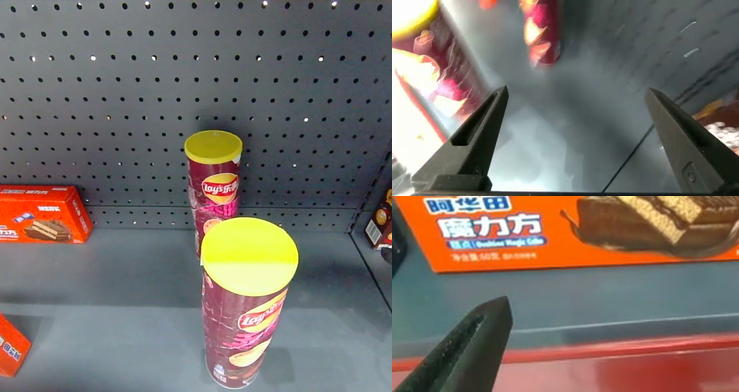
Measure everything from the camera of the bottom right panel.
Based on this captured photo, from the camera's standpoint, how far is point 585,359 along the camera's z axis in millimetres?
181

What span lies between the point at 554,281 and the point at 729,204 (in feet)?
0.29

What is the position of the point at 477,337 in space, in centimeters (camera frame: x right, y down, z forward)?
(-2.1, 1.1, 11.0)

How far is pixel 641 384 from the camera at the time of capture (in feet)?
0.59

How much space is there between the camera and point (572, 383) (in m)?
0.18

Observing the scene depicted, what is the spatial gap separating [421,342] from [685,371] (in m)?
0.12

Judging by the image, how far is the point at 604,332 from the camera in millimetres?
180

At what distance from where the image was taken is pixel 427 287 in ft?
0.74

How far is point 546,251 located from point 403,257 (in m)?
0.08

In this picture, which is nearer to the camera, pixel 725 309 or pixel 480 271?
pixel 725 309

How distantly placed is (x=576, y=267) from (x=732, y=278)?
0.246 feet

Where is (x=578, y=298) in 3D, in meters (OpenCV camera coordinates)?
(0.007, 0.002, 0.200)

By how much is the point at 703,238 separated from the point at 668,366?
62 millimetres

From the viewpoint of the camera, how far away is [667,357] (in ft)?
0.57

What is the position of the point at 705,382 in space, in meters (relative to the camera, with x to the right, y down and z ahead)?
(0.060, 0.037, 0.176)

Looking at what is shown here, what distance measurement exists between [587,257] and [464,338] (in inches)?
4.27

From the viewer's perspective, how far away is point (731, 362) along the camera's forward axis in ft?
0.56

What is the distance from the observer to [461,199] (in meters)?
0.20

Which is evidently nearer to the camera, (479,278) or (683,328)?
(683,328)

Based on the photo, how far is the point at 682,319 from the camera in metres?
0.18
